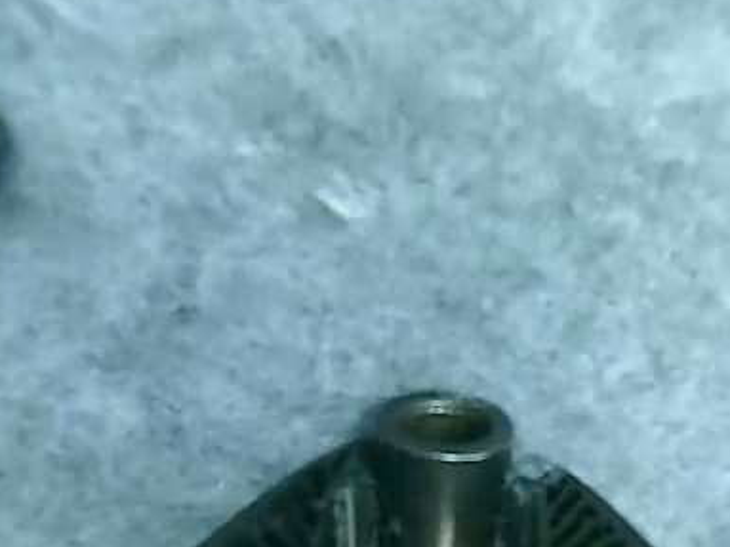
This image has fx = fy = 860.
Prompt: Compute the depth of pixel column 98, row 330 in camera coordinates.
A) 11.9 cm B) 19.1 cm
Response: A)

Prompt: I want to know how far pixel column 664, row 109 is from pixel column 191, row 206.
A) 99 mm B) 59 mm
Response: B)

